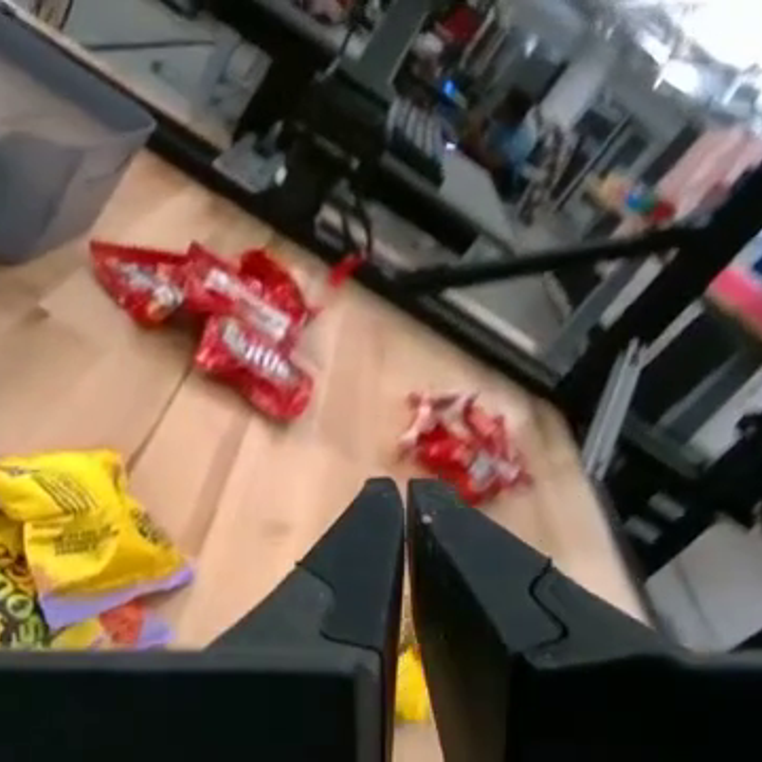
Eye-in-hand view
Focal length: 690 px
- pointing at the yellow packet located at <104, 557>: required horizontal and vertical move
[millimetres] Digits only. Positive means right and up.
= [-95, -84]
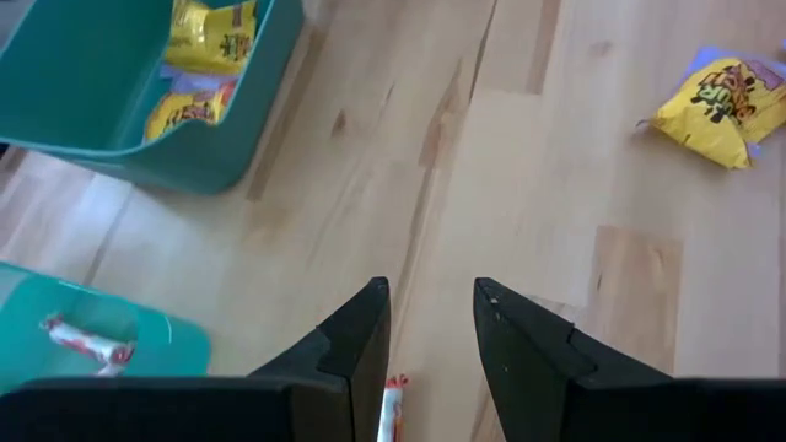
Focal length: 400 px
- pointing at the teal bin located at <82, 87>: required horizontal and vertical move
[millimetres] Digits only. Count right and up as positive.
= [-231, +52]
